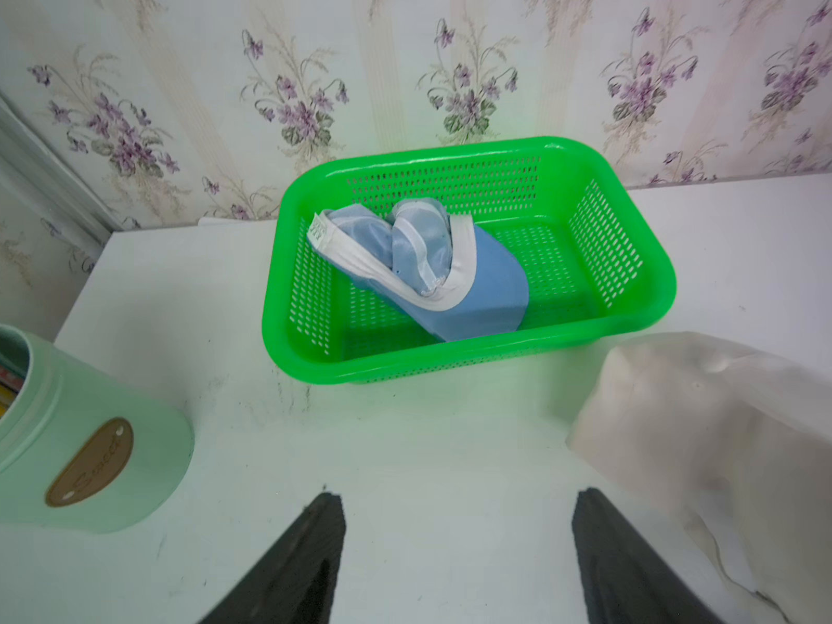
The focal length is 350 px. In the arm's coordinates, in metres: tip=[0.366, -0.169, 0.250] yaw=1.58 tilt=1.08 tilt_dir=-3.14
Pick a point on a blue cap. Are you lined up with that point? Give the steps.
Blue cap: pixel (454, 281)
Going straight down, the gripper lands at: (456, 549)
Gap right in the picture ≈ -0.004 m
Gap up in the picture ≈ 0.251 m
Picture right, in the arm's axes = (cos(yaw), sin(yaw)) = (cos(1.58), sin(1.58)) = (-0.009, 1.000)
Picture up, in the arm's axes = (-sin(yaw), cos(yaw)) = (-1.000, -0.009)
Move = gap right * picture right + gap up * picture up = -0.004 * (-0.009, 1.000) + 0.251 * (-1.000, -0.009) = (-0.251, -0.006) m
New position = tip + move = (0.366, -0.169) + (-0.251, -0.006) = (0.115, -0.175) m
Length of the move = sqrt((-0.251)^2 + (-0.006)^2) = 0.251 m
Lined up (within 0.02 m)? 0.251 >= 0.02, so no
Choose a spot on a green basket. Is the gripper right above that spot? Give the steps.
Green basket: pixel (665, 271)
Going straight down, the gripper lands at: (456, 549)
Gap right in the picture ≈ 0.194 m
Gap up in the picture ≈ 0.200 m
Picture right, in the arm's axes = (cos(yaw), sin(yaw)) = (cos(1.58), sin(1.58)) = (-0.009, 1.000)
Picture up, in the arm's axes = (-sin(yaw), cos(yaw)) = (-1.000, -0.009)
Move = gap right * picture right + gap up * picture up = 0.194 * (-0.009, 1.000) + 0.200 * (-1.000, -0.009) = (-0.202, 0.192) m
New position = tip + move = (0.366, -0.169) + (-0.202, 0.192) = (0.164, 0.023) m
Length of the move = sqrt((-0.202)^2 + 0.192^2) = 0.279 m
Lined up (within 0.02 m)? 0.279 >= 0.02, so no
